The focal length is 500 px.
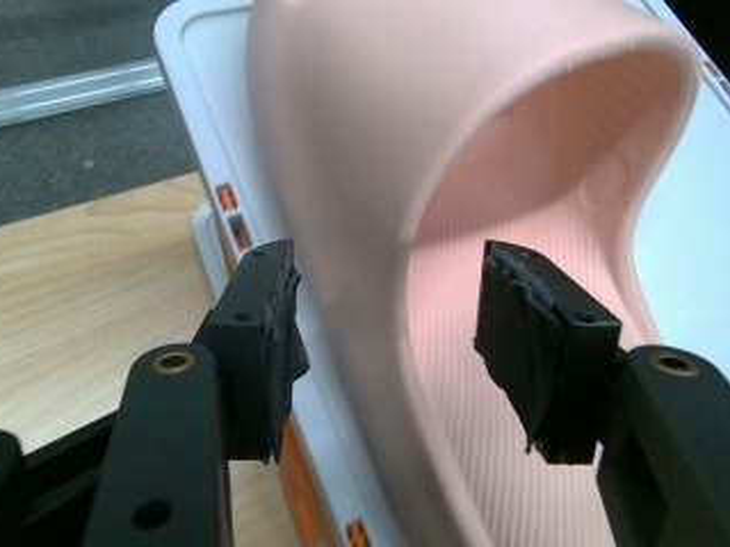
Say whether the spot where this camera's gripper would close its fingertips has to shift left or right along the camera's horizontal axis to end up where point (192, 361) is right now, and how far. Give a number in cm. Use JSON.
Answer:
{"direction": "left", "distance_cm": 2.9}

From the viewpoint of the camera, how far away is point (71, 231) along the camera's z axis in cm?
31.2

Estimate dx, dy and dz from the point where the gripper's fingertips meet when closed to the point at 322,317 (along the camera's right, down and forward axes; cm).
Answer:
(-1.7, 1.1, 3.5)

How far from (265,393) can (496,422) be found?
10.0cm

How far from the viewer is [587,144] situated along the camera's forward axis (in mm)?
180

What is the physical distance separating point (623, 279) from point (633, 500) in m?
0.13

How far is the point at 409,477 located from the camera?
12.6 cm

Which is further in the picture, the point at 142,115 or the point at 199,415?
the point at 142,115

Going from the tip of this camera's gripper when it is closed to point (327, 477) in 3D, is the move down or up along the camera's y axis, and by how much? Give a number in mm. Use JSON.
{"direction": "down", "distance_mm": 54}

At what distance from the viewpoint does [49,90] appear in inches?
41.11

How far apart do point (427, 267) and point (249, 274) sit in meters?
0.09

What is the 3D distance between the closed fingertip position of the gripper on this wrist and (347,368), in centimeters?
4.3

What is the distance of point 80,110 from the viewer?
1.05m

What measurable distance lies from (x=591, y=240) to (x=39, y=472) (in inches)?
7.17

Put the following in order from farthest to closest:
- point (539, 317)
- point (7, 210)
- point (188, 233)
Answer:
point (7, 210) > point (188, 233) > point (539, 317)

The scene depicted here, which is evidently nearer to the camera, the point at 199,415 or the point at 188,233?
the point at 199,415

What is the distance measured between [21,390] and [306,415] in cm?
22.6

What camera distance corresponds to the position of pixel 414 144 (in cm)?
11.3

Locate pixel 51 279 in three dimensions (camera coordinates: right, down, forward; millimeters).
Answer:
(-196, 4, 299)

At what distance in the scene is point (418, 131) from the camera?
4.52 inches

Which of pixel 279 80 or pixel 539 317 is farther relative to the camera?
pixel 279 80

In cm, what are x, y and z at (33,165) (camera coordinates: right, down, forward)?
(-68.2, -22.3, 97.8)

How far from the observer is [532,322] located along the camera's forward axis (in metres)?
0.09

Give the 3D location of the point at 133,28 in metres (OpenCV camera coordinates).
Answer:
(-0.559, -0.592, 1.160)

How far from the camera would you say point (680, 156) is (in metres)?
0.22

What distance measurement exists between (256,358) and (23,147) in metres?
1.18

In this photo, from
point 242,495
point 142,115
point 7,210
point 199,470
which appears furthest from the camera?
point 142,115
